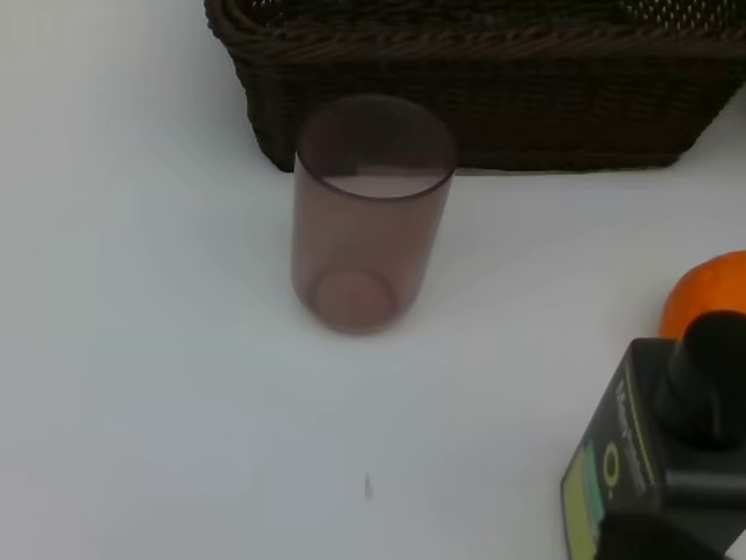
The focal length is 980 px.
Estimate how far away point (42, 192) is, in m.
0.529
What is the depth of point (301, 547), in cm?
40.0
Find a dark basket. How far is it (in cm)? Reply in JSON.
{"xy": [478, 62], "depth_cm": 46.6}
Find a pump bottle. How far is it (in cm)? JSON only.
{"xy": [664, 467], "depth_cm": 30.5}
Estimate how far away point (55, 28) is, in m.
0.623
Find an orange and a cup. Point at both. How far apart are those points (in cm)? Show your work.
Orange: pixel (712, 296), depth ≈ 43.1 cm
Cup: pixel (368, 213), depth ≈ 39.8 cm
Offset across the image ≈ 15.7 cm
Depth offset = 43.1 - 39.8 = 3.3 cm
Total distance = sqrt(offset across the image^2 + depth offset^2) = sqrt(15.7^2 + 3.3^2) = 16.0 cm
